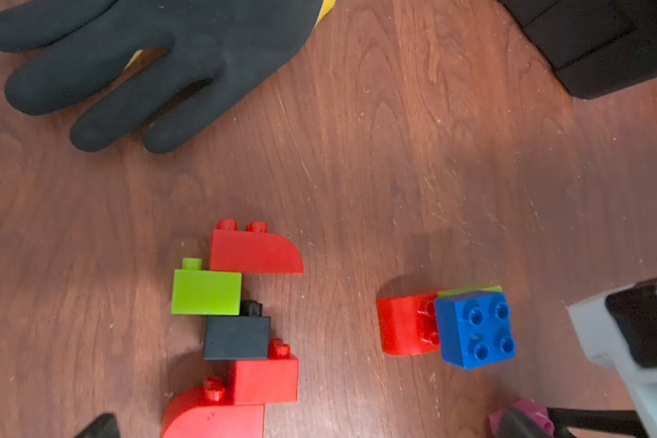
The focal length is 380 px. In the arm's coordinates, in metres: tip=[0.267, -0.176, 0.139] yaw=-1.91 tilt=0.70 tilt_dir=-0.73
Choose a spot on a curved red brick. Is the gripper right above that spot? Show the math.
Curved red brick: pixel (257, 254)
Spot straight below the gripper: (253, 350)
Error right in the image ≈ 0.001 m
Error up in the image ≈ 0.044 m
Image right, in the arm's axes = (cos(yaw), sin(yaw)) = (cos(-1.91), sin(-1.91)) = (-0.333, -0.943)
Image up, in the arm's axes = (-sin(yaw), cos(yaw)) = (0.943, -0.333)
Move = error right * image right + error up * image up = 0.001 * (-0.333, -0.943) + 0.044 * (0.943, -0.333) = (0.041, -0.016) m
Goal = tip + move = (0.267, -0.176) + (0.041, -0.016) = (0.308, -0.192) m
Distance to move = sqrt(0.041^2 + (-0.016)^2) = 0.044 m
Lined up (within 0.02 m)? 0.044 >= 0.02, so no
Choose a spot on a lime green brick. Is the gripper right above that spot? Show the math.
Lime green brick: pixel (206, 293)
Spot straight below the gripper: (253, 350)
Error right in the image ≈ -0.023 m
Error up in the image ≈ 0.026 m
Image right, in the arm's axes = (cos(yaw), sin(yaw)) = (cos(-1.91), sin(-1.91)) = (-0.333, -0.943)
Image up, in the arm's axes = (-sin(yaw), cos(yaw)) = (0.943, -0.333)
Move = error right * image right + error up * image up = -0.023 * (-0.333, -0.943) + 0.026 * (0.943, -0.333) = (0.032, 0.013) m
Goal = tip + move = (0.267, -0.176) + (0.032, 0.013) = (0.299, -0.163) m
Distance to move = sqrt(0.032^2 + 0.013^2) = 0.035 m
Lined up (within 0.02 m)? 0.035 >= 0.02, so no
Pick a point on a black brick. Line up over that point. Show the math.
Black brick: pixel (236, 338)
Spot straight below the gripper: (253, 350)
Error right in the image ≈ -0.008 m
Error up in the image ≈ 0.006 m
Image right, in the arm's axes = (cos(yaw), sin(yaw)) = (cos(-1.91), sin(-1.91)) = (-0.333, -0.943)
Image up, in the arm's axes = (-sin(yaw), cos(yaw)) = (0.943, -0.333)
Move = error right * image right + error up * image up = -0.008 * (-0.333, -0.943) + 0.006 * (0.943, -0.333) = (0.008, 0.006) m
Goal = tip + move = (0.267, -0.176) + (0.008, 0.006) = (0.275, -0.170) m
Distance to move = sqrt(0.008^2 + 0.006^2) = 0.010 m
Lined up before the move (within 0.02 m)? 0.010 < 0.02, so yes
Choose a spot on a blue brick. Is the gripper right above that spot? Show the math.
Blue brick: pixel (475, 329)
Spot straight below the gripper: (253, 350)
Error right in the image ≈ 0.108 m
Error up in the image ≈ 0.007 m
Image right, in the arm's axes = (cos(yaw), sin(yaw)) = (cos(-1.91), sin(-1.91)) = (-0.333, -0.943)
Image up, in the arm's axes = (-sin(yaw), cos(yaw)) = (0.943, -0.333)
Move = error right * image right + error up * image up = 0.108 * (-0.333, -0.943) + 0.007 * (0.943, -0.333) = (-0.029, -0.104) m
Goal = tip + move = (0.267, -0.176) + (-0.029, -0.104) = (0.238, -0.280) m
Distance to move = sqrt((-0.029)^2 + (-0.104)^2) = 0.108 m
Lined up (within 0.02 m)? 0.108 >= 0.02, so no
